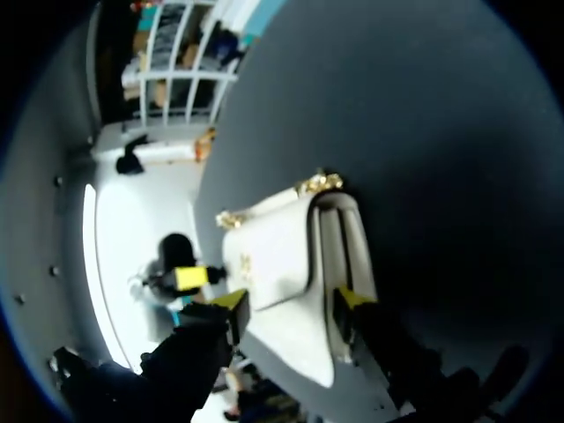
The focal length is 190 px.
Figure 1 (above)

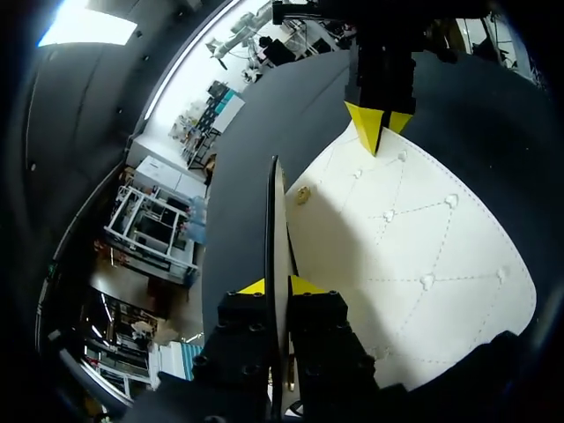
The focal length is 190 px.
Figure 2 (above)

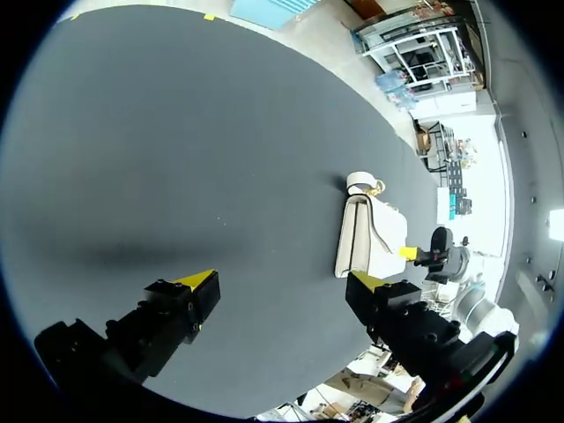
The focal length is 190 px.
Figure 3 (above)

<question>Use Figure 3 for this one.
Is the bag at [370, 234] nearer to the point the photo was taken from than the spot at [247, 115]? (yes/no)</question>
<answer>No.</answer>
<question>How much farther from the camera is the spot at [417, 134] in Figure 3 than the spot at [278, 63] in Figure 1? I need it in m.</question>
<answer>3.357</answer>
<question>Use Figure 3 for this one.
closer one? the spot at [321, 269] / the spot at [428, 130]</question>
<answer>spot at [321, 269]</answer>
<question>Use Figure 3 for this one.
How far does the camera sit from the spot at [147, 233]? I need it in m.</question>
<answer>0.139</answer>
